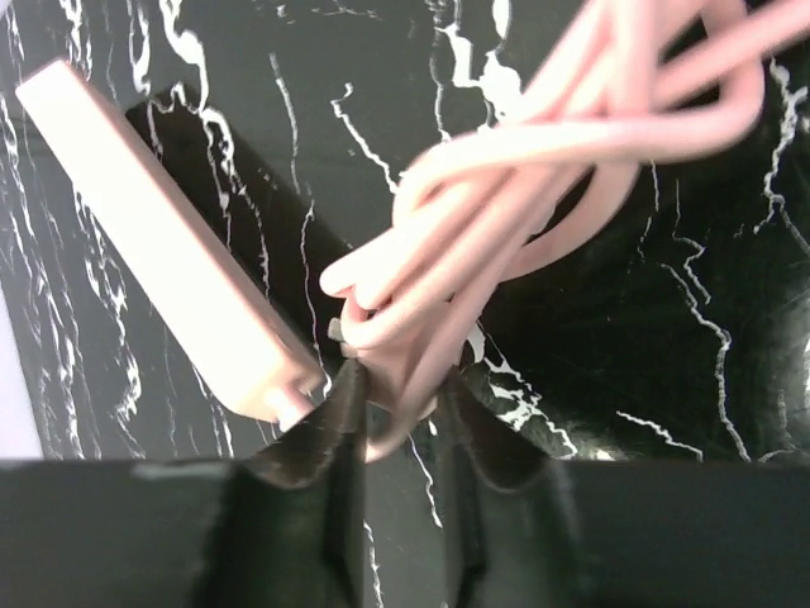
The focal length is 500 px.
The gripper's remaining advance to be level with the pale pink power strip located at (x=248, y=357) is 12 millimetres.
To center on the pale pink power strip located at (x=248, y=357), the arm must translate left.
